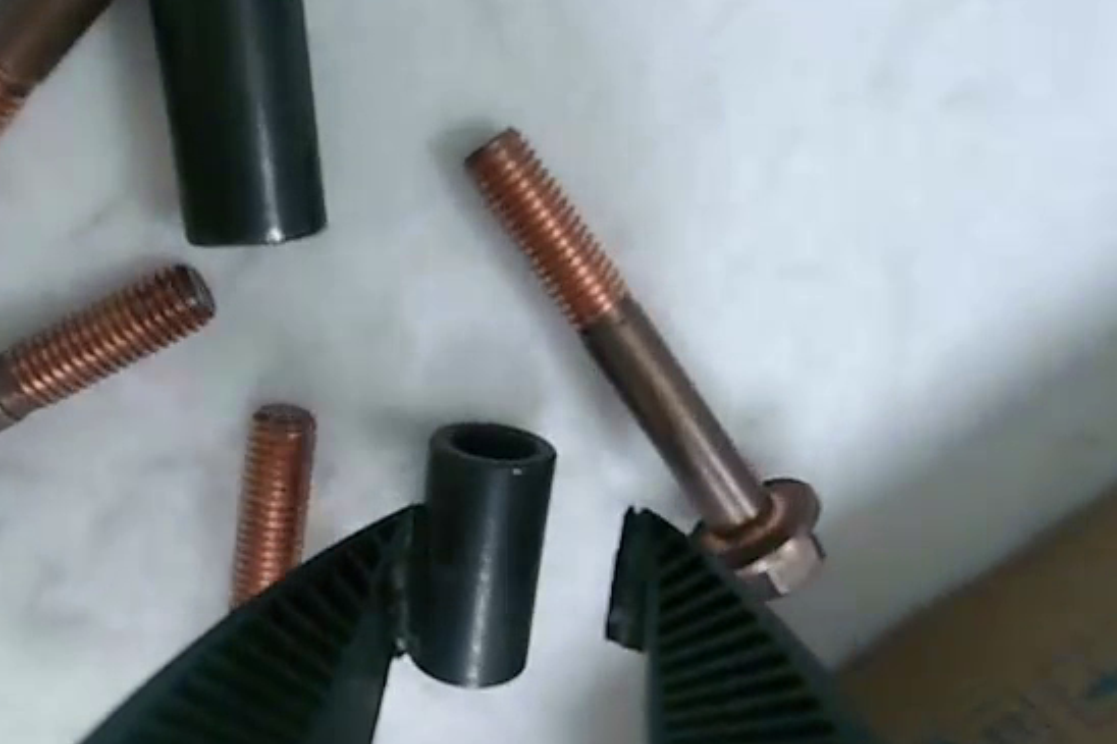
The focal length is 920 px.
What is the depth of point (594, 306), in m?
0.12
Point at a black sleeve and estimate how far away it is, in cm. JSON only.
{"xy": [484, 551], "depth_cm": 12.2}
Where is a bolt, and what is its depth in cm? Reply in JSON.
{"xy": [639, 353], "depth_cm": 12.2}
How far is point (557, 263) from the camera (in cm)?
12.0
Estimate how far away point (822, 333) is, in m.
0.13
